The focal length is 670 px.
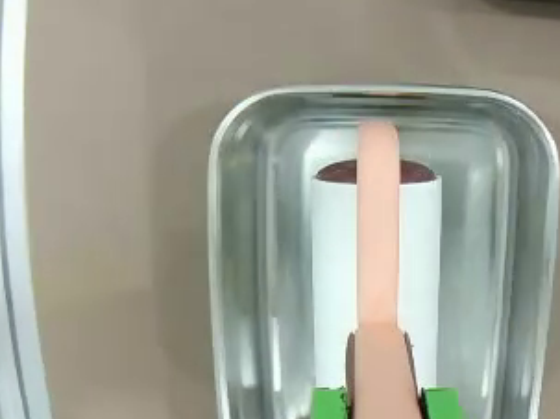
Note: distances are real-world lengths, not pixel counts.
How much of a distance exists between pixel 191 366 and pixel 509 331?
155 mm

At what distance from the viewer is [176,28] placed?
0.993 ft

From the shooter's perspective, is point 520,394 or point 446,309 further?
point 446,309

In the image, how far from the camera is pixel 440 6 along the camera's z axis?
0.277m

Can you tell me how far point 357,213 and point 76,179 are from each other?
18.7 cm

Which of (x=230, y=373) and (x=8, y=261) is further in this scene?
(x=8, y=261)

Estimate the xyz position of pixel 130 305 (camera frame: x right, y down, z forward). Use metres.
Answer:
(-0.075, 0.046, 0.327)

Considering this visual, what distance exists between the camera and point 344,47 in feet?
0.947

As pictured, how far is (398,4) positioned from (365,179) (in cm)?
13.3

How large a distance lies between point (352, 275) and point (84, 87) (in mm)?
181

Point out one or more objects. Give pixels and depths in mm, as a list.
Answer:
- shiny rectangular steel pan (520, 296): 255 mm

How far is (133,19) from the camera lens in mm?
306

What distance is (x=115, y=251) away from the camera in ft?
1.063

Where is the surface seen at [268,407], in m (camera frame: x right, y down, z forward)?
(-0.007, 0.094, 0.311)

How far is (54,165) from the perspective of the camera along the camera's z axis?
0.324 meters

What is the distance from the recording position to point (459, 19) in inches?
10.89

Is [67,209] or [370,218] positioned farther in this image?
[67,209]

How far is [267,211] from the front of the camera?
0.300 metres
